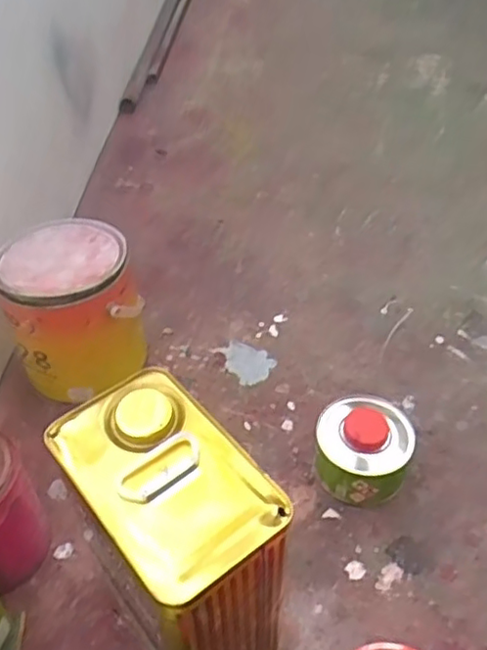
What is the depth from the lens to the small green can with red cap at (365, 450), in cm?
69.2
